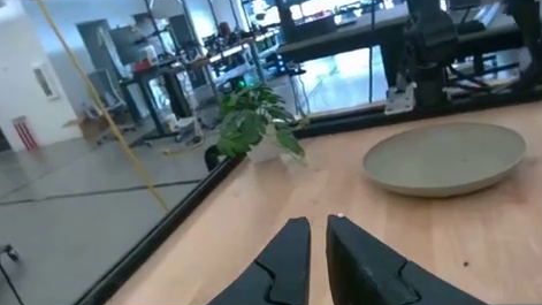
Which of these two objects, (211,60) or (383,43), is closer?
(383,43)

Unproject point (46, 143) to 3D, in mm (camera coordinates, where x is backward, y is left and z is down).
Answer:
(-5229, 3125, -126)

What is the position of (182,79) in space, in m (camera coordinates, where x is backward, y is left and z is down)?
(-4.372, 1.027, -0.840)

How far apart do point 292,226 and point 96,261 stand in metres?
2.497

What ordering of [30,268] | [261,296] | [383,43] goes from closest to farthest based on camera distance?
[261,296] < [383,43] < [30,268]

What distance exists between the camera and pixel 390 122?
67.8 cm

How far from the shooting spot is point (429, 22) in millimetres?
608

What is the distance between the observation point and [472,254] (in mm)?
323

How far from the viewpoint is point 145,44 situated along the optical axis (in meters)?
4.787

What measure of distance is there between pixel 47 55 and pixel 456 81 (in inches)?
217.65

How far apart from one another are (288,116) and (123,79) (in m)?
4.611

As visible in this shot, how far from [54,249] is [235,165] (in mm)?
2474

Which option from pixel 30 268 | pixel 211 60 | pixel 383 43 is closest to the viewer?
pixel 383 43

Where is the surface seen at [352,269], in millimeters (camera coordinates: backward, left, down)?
(-77, -17, 25)

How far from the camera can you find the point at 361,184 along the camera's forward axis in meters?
0.503

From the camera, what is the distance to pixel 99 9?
188.28 inches

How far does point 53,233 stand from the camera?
2.888 meters

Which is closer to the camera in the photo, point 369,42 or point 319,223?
point 319,223

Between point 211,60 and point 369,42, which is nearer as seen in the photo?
point 369,42

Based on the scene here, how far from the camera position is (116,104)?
195.52 inches

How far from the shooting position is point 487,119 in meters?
0.580

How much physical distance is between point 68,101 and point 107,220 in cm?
304.7

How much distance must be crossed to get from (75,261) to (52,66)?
364.4 cm
